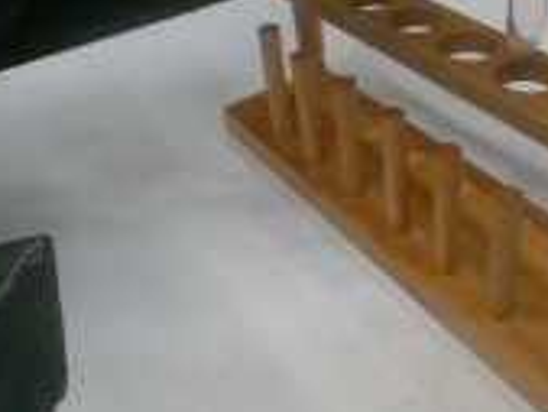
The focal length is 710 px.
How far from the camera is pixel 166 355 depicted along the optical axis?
28.0 centimetres

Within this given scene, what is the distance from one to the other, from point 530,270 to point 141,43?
327 millimetres

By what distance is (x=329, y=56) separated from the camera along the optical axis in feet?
1.47

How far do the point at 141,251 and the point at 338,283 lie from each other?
0.10m

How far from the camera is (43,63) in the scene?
19.27 inches

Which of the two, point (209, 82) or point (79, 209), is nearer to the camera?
point (79, 209)

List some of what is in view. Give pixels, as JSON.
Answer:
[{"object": "wooden rack", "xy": [491, 160]}]

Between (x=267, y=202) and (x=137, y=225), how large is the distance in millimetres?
63

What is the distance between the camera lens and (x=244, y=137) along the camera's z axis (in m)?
0.38

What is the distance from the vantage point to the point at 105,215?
353 millimetres

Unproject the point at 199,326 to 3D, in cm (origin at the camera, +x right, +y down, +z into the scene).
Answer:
(-3.0, 4.9, 29.0)

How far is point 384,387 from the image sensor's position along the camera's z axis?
0.831 feet

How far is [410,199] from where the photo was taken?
30.8 centimetres

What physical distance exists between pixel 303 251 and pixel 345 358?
0.207 feet

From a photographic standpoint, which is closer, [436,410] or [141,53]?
[436,410]

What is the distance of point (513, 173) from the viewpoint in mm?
336

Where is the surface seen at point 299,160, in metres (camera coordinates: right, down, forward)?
(0.013, -0.022, 0.341)

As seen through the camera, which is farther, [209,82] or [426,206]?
[209,82]
